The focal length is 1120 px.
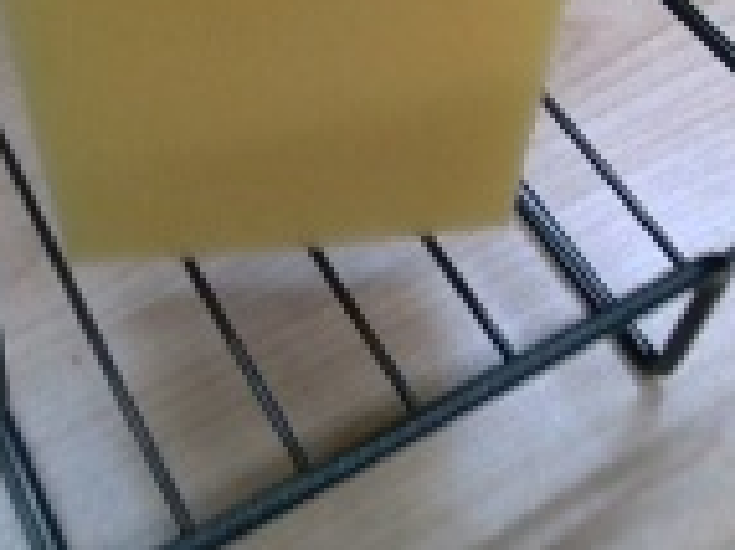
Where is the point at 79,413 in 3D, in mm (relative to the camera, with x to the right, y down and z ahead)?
(-49, 23, 199)

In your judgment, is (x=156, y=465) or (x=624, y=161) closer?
(x=156, y=465)

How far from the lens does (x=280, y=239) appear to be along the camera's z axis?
0.175 m

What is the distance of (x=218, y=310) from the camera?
20.9cm

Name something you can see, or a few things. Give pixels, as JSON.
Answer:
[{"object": "wire rack", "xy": [691, 74]}]

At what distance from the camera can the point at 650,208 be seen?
0.746 feet

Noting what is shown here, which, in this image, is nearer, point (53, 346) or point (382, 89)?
point (382, 89)

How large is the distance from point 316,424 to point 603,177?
3.09 inches

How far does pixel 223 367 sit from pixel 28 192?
0.180 feet

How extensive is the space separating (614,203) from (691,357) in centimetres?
3.6

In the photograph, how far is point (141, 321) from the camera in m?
0.209

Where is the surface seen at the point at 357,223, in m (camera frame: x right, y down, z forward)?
(-0.001, -0.008, 0.173)

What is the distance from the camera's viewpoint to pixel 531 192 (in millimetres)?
226

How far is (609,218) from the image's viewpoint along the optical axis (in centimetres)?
22.5

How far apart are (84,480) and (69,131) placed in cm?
6.8

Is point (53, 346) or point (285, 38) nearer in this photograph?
point (285, 38)

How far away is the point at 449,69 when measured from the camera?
14.9 cm

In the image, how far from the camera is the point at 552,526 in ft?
0.635
